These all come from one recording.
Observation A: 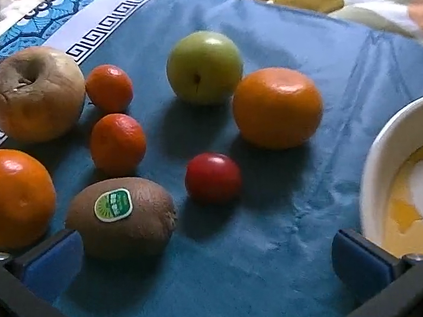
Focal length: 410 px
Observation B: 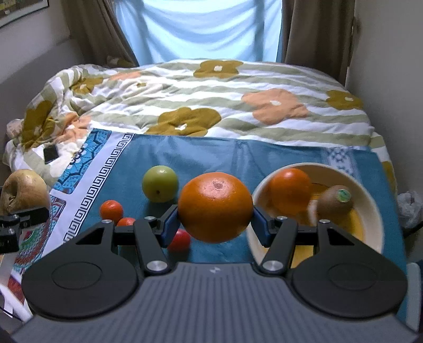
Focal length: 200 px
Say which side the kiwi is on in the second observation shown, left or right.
Right.

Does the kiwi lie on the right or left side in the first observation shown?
Left.

